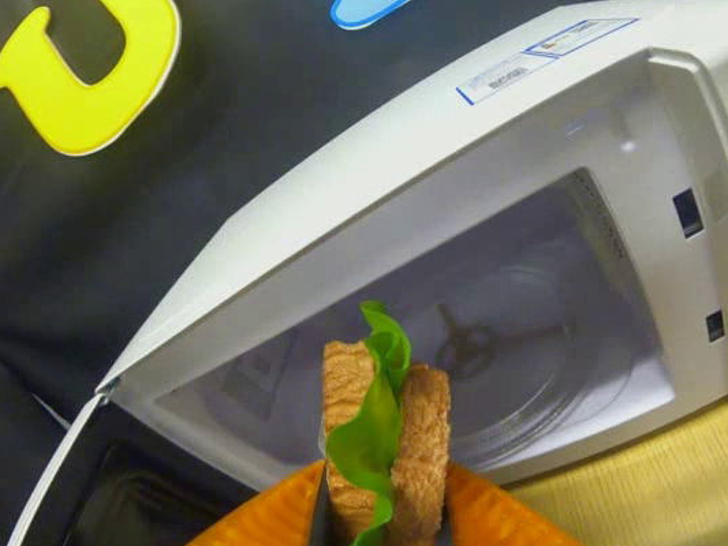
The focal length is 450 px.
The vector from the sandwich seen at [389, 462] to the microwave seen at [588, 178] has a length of 12.4 cm.
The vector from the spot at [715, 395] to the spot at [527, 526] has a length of 19.7 cm.
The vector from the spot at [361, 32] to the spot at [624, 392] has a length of 45.2 cm.
